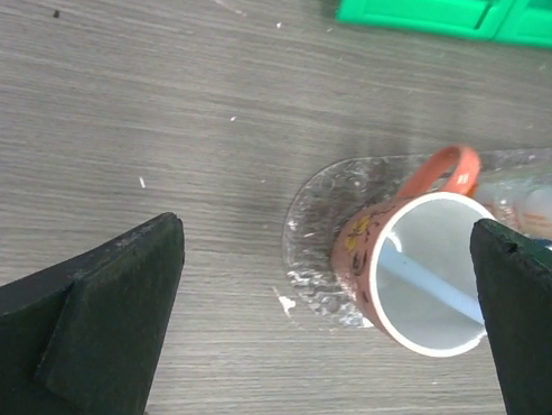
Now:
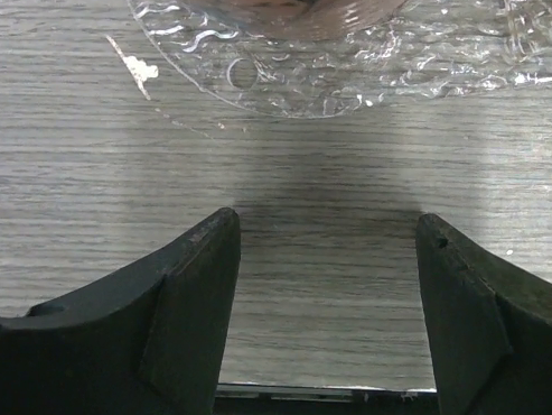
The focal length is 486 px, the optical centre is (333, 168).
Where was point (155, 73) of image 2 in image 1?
[293, 304]
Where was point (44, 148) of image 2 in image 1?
[237, 340]
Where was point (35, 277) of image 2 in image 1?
[224, 406]
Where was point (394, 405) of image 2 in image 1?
out of view
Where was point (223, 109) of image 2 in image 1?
[321, 321]
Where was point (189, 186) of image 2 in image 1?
[304, 358]
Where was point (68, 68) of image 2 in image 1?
[253, 302]
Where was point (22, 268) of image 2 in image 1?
[219, 402]
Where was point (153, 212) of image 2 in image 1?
[286, 371]
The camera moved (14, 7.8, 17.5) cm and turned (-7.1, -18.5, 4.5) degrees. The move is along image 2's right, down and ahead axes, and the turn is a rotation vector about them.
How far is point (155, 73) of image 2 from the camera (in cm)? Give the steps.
Same point in image 1: (293, 304)
Lens distortion: small
Corrected for the turn = (293, 304) rotated by (7.1, 18.5, -4.5) degrees = (460, 240)
Disparity in x = 460 − 155 = 305 px
Pixels from centre = 460 − 333 = 127 px
Depth = (focal length × move right − pixels from centre × move ahead) / disparity = (486 × 14 − 127 × 17.5) / 305 = (6804 − 2222.5) / 305 = 4581.5 / 305 = 15.0 cm
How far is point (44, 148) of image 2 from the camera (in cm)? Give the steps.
Same point in image 1: (237, 340)
Lens distortion: small
Corrected for the turn = (237, 340) rotated by (7.1, 18.5, -4.5) degrees = (407, 274)
Disparity in x = 407 − 44 = 363 px
Pixels from centre = 407 − 333 = 74 px
Depth = (focal length × move right − pixels from centre × move ahead) / disparity = (486 × 14 − 74 × 17.5) / 363 = (6804 − 1295) / 363 = 5509 / 363 = 15.2 cm
